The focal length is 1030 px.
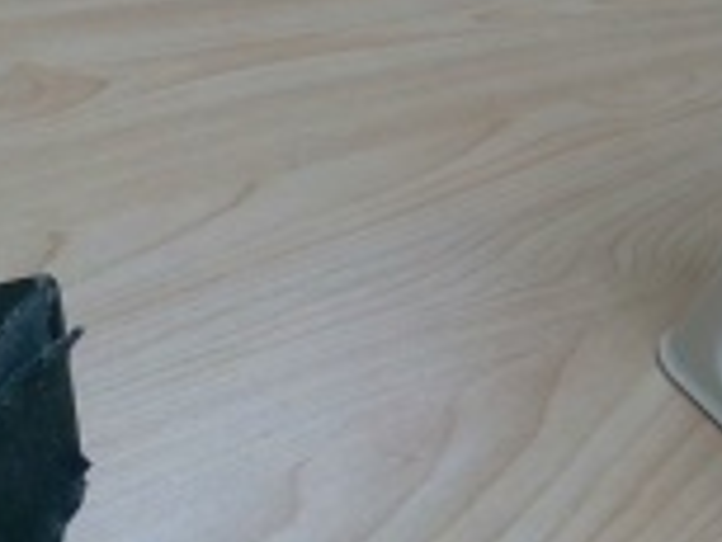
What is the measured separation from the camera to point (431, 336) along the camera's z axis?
298mm

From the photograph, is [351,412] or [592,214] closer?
[351,412]

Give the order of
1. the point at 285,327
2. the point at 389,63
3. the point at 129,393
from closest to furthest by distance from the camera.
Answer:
the point at 129,393 < the point at 285,327 < the point at 389,63

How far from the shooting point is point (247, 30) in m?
0.39

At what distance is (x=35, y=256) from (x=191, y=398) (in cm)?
6.2

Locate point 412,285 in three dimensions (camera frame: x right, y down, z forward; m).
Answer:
(0.016, 0.005, 0.312)

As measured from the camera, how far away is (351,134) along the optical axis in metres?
0.36

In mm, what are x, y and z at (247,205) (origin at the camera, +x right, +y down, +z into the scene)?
(-34, -20, 319)

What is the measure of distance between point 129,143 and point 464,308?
11.6 centimetres

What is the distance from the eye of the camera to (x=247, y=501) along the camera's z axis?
241 millimetres

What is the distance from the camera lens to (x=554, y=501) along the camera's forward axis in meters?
0.26

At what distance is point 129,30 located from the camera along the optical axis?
1.220 ft

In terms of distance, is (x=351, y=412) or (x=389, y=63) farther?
(x=389, y=63)

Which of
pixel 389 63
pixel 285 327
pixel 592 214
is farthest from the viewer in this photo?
pixel 389 63

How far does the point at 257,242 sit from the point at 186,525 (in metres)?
0.10

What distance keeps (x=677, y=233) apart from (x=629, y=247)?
2.6cm

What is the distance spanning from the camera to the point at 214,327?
0.28m

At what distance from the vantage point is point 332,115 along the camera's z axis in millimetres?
366

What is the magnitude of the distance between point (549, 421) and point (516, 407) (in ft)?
0.03

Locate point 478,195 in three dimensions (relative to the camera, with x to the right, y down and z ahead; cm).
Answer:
(4.1, -2.5, 35.4)

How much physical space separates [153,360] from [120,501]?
4.4cm

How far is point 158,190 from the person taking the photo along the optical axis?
12.34 inches

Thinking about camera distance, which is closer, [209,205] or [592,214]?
[209,205]
